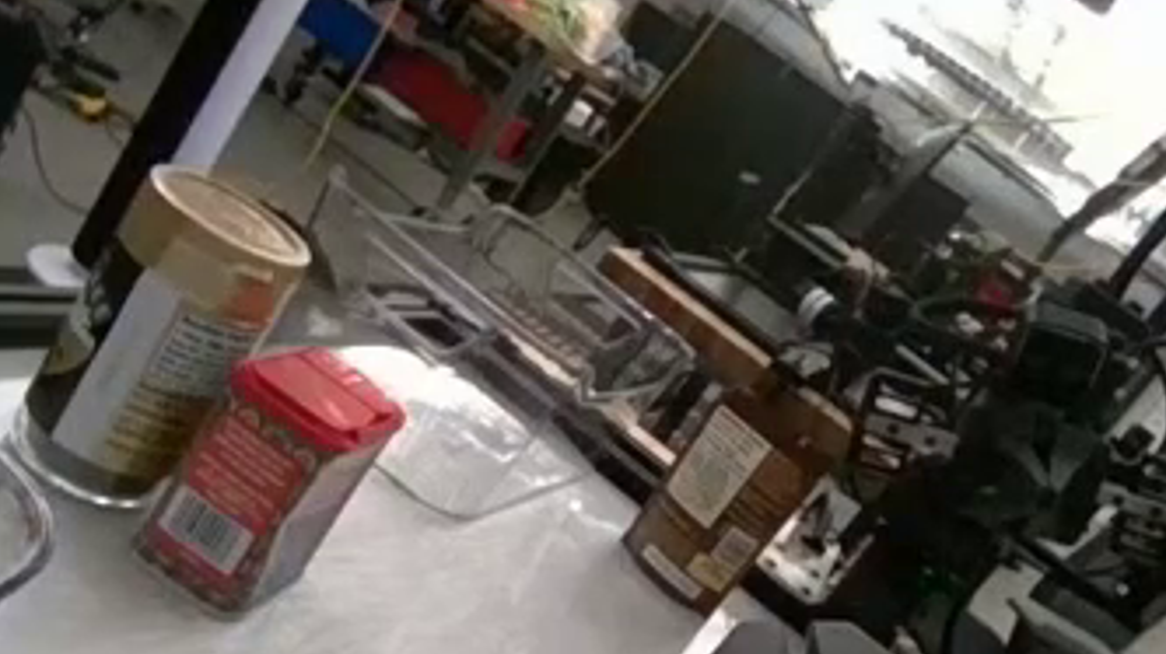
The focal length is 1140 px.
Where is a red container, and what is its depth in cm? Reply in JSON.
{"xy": [299, 424], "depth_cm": 36.9}
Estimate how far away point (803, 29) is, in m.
4.345
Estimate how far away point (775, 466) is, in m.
0.645
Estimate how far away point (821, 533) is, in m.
0.880
